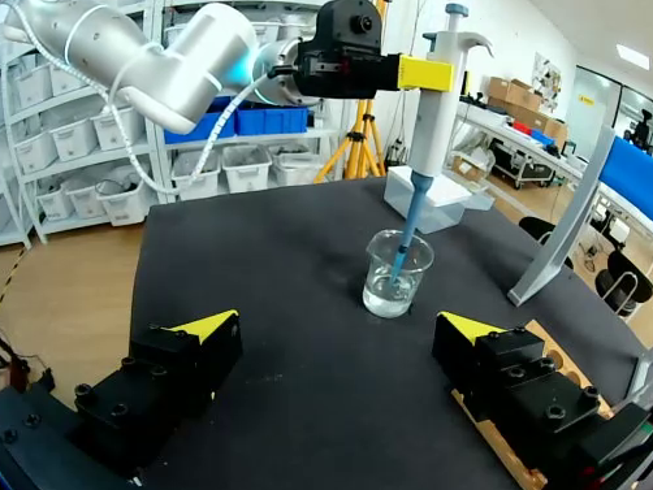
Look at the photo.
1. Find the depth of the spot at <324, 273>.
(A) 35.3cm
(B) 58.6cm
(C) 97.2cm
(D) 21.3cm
A
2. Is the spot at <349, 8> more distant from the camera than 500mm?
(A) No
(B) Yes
A
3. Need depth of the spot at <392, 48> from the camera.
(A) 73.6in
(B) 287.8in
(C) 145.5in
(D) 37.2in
A
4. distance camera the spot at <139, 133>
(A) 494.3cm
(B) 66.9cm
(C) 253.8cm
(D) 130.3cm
D
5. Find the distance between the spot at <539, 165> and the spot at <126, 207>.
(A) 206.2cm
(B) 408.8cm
B
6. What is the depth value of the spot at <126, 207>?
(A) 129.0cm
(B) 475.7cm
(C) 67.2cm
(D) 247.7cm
A
